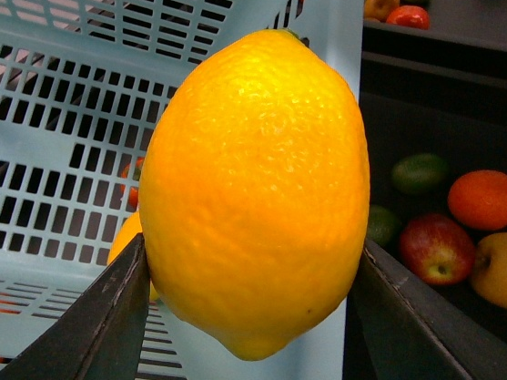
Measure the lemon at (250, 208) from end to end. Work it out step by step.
Actual size ≈ 6.9 cm
Edge pixels: (178, 318), (339, 75)
Apparent size = sqrt((339 - 178)^2 + (318 - 75)^2) = 291 px
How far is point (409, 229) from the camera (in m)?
0.47
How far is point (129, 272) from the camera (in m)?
0.07
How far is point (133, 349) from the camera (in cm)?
7.8
